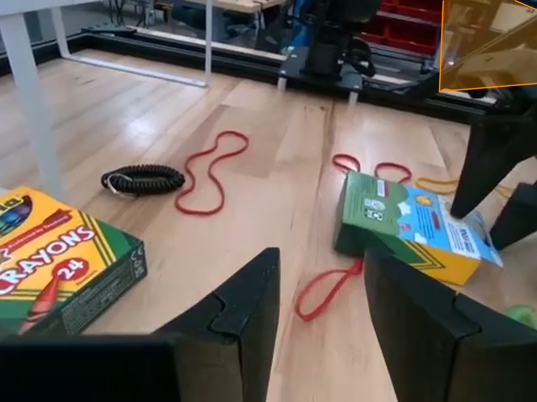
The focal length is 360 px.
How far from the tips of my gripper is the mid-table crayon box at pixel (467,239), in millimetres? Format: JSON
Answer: {"result_mm": 181}
